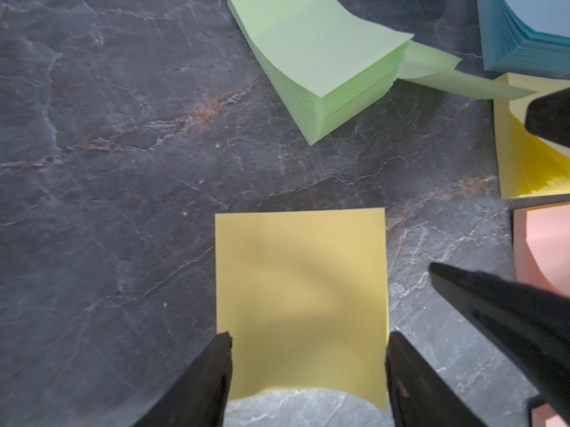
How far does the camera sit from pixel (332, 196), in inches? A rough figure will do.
5
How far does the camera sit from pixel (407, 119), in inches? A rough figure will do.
5
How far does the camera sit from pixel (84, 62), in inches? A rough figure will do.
4
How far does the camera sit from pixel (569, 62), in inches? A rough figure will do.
6
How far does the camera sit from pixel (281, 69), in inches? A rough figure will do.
4
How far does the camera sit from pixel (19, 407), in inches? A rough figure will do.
4
